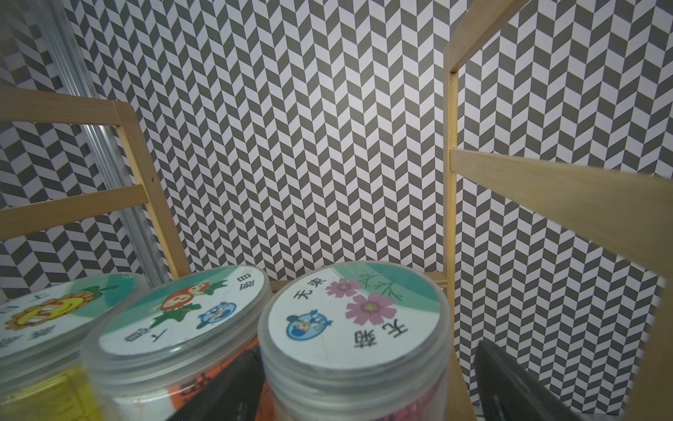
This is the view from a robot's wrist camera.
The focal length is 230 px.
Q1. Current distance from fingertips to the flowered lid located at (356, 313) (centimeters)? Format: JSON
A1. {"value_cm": 1.7}

